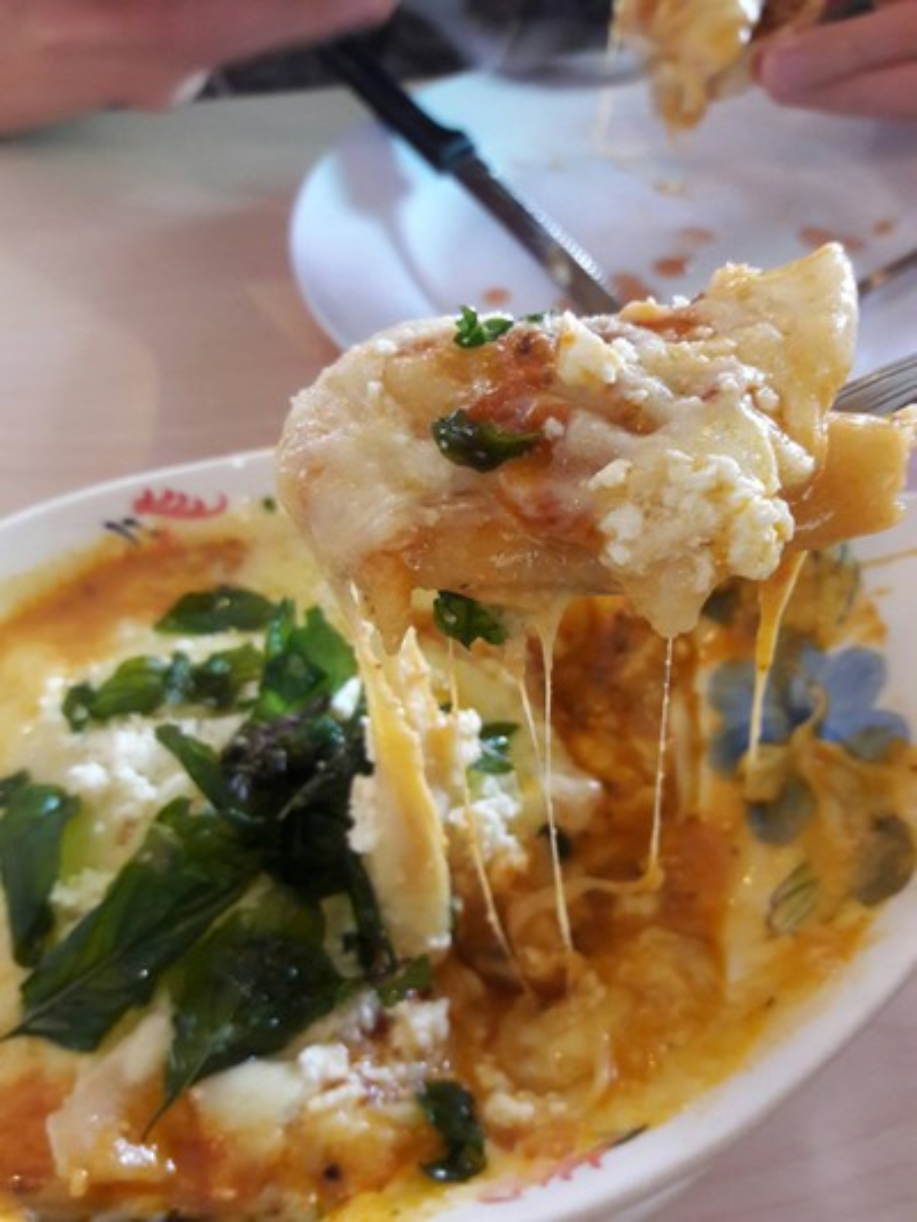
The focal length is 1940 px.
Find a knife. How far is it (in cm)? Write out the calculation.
Pixel: (473, 175)
Edges: (326, 44), (617, 308)
Size in the image = sqrt((617 - 326)**2 + (308 - 44)**2) = 393 px
Real size ~ 10.3 cm
Distance from the camera = focal length * real size / size in the image = 1940 * 10.3 / 393 = 50.8 cm
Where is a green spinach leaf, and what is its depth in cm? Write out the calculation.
Pixel: (136, 929)
Edges: (42, 1035), (228, 826)
Size in the image = sqrt((228 - 42)**2 + (1035 - 826)**2) = 280 px
Real size ~ 4.8 cm
Distance from the camera = focal length * real size / size in the image = 1940 * 4.8 / 280 = 33.3 cm
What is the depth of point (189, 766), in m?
0.350
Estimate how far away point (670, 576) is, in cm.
27.7
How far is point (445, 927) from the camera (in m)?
0.338
